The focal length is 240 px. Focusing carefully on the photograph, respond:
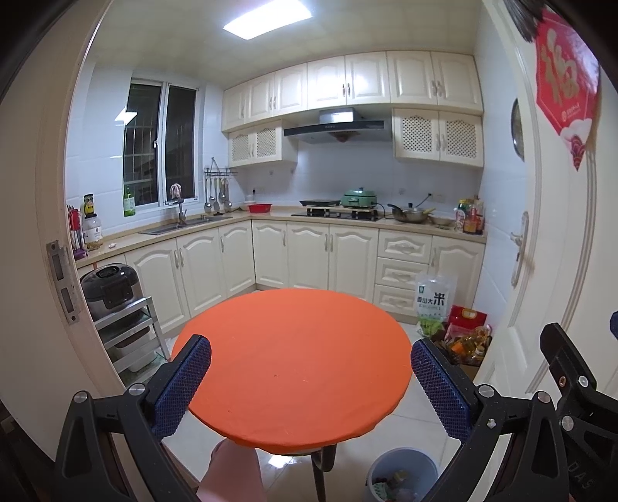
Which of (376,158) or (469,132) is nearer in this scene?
(469,132)

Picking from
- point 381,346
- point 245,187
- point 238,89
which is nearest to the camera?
point 381,346

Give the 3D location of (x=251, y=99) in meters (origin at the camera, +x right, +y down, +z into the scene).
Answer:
(-0.649, -1.895, 2.164)

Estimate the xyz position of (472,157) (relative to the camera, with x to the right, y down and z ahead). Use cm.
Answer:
(130.0, -91.5, 150.1)

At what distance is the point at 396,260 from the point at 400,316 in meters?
0.474

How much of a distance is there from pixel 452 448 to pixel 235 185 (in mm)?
3185

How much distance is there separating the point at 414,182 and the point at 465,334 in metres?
1.521

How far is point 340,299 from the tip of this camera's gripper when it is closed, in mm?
503

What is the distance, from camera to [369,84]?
162.9 cm

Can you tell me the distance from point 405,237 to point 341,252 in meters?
0.557

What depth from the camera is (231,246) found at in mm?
2220

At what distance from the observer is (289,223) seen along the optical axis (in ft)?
7.261

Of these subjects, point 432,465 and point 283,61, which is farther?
point 283,61

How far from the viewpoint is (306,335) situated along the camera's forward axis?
0.465m

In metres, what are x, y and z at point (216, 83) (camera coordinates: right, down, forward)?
(-1.114, -2.226, 2.112)

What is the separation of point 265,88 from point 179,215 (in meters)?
1.610

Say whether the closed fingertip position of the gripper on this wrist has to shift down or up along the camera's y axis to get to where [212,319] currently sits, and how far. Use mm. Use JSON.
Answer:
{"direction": "down", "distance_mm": 73}

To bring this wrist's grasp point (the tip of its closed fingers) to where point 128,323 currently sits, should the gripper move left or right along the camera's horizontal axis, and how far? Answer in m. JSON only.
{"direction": "left", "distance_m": 0.942}

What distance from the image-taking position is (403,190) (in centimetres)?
213.9

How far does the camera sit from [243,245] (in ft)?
7.736

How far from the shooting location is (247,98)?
2.178 m

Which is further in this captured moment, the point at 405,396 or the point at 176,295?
the point at 176,295

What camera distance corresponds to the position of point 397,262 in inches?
72.88

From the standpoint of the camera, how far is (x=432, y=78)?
53.79 inches

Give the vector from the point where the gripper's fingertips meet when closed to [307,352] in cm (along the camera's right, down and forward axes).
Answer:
(-0.4, 10.6, 28.1)

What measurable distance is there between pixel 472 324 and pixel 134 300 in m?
1.888

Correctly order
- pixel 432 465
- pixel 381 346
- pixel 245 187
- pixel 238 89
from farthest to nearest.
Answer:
pixel 245 187 > pixel 238 89 > pixel 432 465 > pixel 381 346
